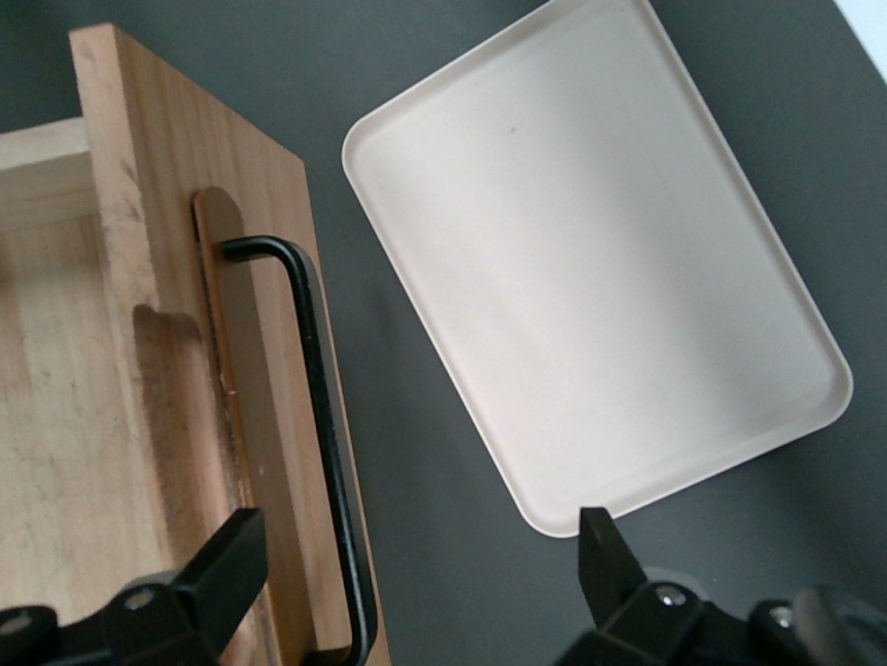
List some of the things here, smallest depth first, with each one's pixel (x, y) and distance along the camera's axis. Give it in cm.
- wooden drawer: [140, 407]; 15.6 cm
- white plastic tray: [621, 322]; 43.0 cm

